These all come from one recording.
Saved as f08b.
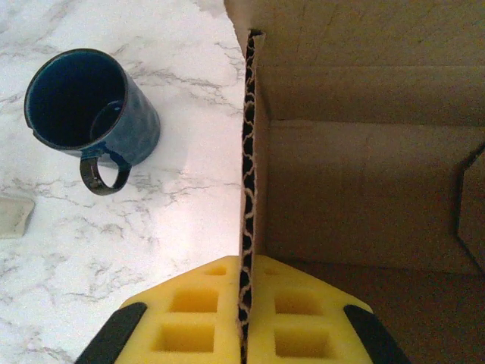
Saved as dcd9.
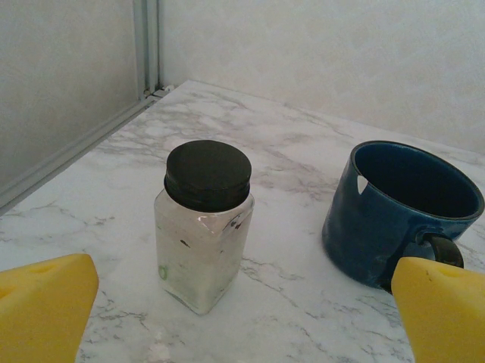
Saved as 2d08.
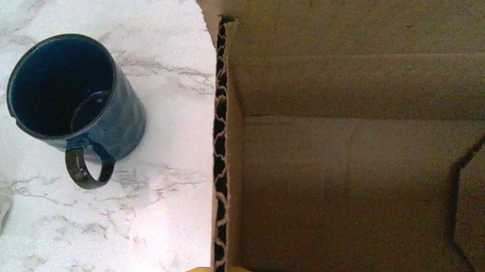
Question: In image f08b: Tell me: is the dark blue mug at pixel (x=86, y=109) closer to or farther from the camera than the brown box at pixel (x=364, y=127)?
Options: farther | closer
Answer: farther

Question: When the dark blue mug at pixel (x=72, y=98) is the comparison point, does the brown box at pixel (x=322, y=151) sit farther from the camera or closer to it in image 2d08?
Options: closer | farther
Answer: closer

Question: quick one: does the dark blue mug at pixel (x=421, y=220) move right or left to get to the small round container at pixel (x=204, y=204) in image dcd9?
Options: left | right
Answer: left

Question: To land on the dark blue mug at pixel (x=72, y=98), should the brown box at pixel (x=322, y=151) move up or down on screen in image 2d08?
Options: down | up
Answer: up

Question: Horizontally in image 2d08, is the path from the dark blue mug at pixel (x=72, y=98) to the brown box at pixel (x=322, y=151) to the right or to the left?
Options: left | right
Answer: right

